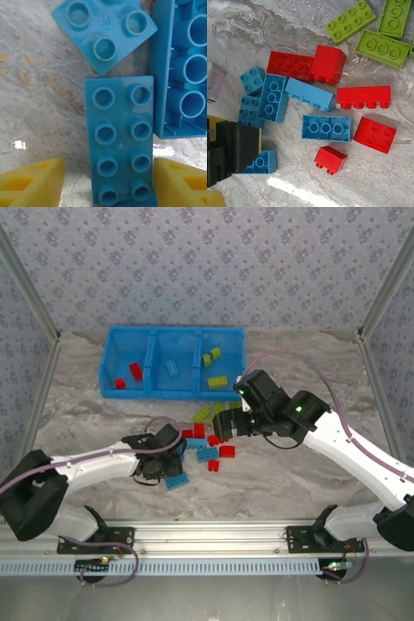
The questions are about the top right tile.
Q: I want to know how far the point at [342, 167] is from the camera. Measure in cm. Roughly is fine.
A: Roughly 30cm.
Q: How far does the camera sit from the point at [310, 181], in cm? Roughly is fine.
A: Roughly 32cm.
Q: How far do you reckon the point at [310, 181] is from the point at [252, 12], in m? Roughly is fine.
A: I get 0.27m.
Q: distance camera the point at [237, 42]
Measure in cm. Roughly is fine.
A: Close to 39cm.
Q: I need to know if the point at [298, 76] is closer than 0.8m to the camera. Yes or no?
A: Yes.
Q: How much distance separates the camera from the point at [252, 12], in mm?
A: It's 381mm away.
